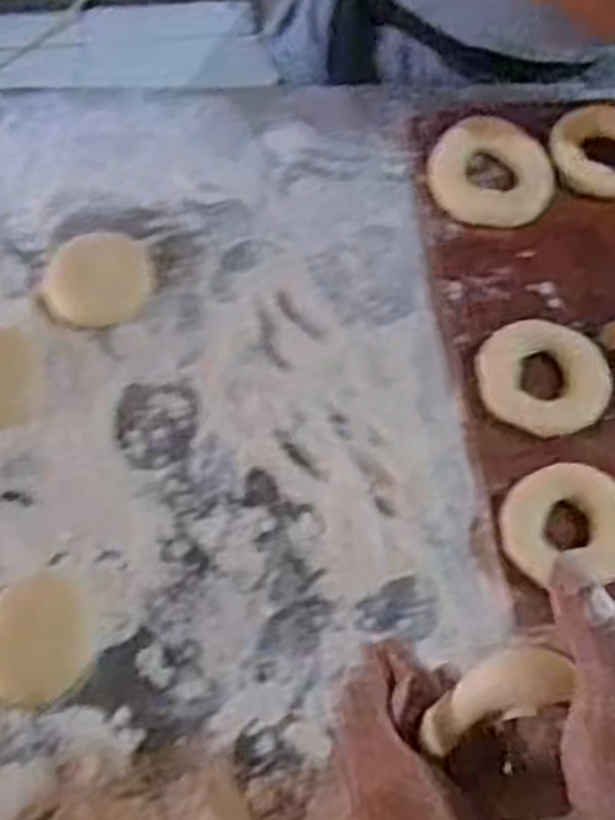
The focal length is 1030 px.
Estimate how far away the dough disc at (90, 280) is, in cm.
64.4
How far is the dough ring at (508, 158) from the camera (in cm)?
70.7
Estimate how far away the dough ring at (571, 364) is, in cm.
62.0
